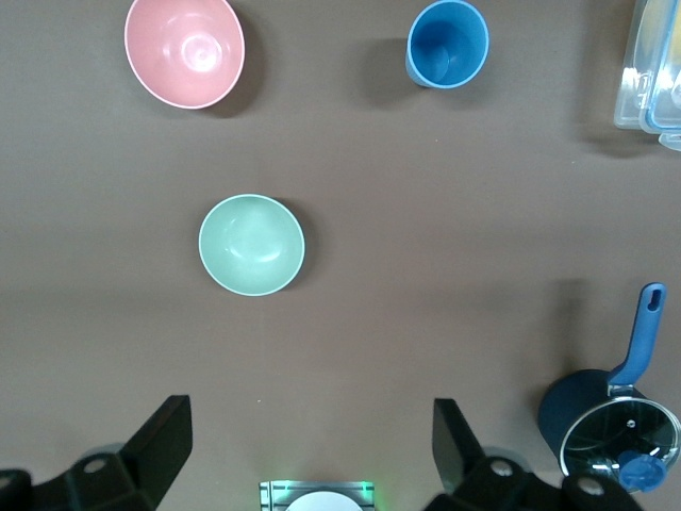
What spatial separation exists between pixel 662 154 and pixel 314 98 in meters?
0.48

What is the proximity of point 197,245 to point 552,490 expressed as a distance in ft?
1.83

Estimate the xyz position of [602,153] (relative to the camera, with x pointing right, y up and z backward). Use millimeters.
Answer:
(356, 142, -560)

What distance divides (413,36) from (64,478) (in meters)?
0.50

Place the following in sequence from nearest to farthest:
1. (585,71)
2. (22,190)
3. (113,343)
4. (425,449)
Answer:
1. (585,71)
2. (22,190)
3. (113,343)
4. (425,449)

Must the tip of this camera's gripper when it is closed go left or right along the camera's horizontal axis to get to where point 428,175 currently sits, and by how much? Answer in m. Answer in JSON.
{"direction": "right", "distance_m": 0.128}

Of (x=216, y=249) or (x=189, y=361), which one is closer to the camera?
(x=216, y=249)

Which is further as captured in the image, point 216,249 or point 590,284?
point 590,284

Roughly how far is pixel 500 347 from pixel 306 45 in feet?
1.70

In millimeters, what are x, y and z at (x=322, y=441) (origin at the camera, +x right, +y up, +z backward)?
(-34, -308, -687)

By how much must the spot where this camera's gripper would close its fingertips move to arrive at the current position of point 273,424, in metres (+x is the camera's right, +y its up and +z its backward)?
(-0.103, -0.216, -0.513)

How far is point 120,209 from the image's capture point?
0.57 metres

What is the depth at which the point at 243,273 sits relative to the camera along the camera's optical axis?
0.58 meters

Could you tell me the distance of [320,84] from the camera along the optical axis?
0.53 metres

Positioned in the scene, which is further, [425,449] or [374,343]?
[425,449]

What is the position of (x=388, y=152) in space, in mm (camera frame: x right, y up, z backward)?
(62, 141, -557)

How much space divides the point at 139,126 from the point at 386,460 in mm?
644

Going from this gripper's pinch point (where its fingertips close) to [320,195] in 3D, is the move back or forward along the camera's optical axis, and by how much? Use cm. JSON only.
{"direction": "forward", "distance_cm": 40.9}

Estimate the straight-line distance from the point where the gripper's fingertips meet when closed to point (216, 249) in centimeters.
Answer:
43.7

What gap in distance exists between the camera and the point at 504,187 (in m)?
0.57

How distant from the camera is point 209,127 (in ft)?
1.79

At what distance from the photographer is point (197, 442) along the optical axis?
68.5 cm

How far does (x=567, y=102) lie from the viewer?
1.773ft

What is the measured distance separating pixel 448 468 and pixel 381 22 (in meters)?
0.53

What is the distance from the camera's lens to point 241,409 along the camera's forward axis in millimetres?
668

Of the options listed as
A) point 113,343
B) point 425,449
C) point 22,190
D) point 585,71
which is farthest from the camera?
point 425,449

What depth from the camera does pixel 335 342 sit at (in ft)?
2.09
